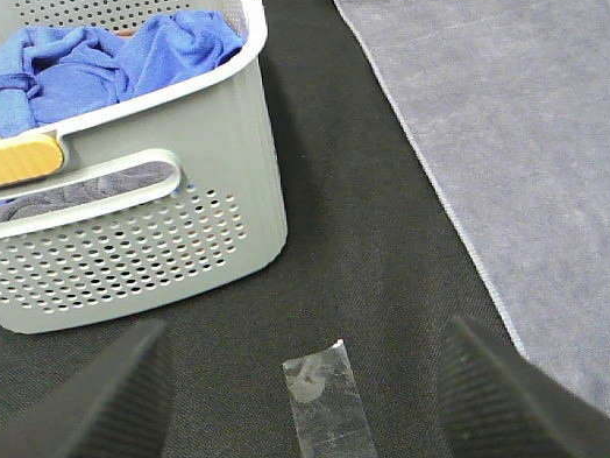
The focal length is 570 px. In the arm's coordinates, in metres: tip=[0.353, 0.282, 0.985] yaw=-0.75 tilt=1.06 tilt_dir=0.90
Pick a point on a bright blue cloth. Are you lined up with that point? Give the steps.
Bright blue cloth: pixel (48, 76)
Going straight down, the gripper lands: below the picture
Error right in the picture ~ -0.233 m
Error up in the picture ~ 0.342 m
Picture right, in the arm's axes = (cos(yaw), sin(yaw)) = (cos(-0.75), sin(-0.75)) = (0.732, -0.682)
Picture up, in the arm's axes = (-sin(yaw), cos(yaw)) = (0.682, 0.732)
Move = error right * picture right + error up * picture up = -0.233 * (0.732, -0.682) + 0.342 * (0.682, 0.732) = (0.063, 0.409) m
New position = tip + move = (0.353, 0.282) + (0.063, 0.409) = (0.416, 0.691) m
Distance to move = sqrt(0.063**2 + 0.409**2) = 0.414 m
Lined up (within 0.02 m)? 0.414 >= 0.02, so no
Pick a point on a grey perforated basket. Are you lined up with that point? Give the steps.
Grey perforated basket: pixel (162, 242)
Going straight down, the gripper lands: below the picture
Error right in the picture ~ -0.112 m
Error up in the picture ~ 0.169 m
Picture right, in the arm's axes = (cos(yaw), sin(yaw)) = (cos(-0.75), sin(-0.75)) = (0.732, -0.682)
Picture up, in the arm's axes = (-sin(yaw), cos(yaw)) = (0.682, 0.732)
Move = error right * picture right + error up * picture up = -0.112 * (0.732, -0.682) + 0.169 * (0.682, 0.732) = (0.033, 0.200) m
New position = tip + move = (0.353, 0.282) + (0.033, 0.200) = (0.386, 0.482) m
Distance to move = sqrt(0.033**2 + 0.200**2) = 0.203 m
Lined up (within 0.02 m)? 0.203 >= 0.02, so no
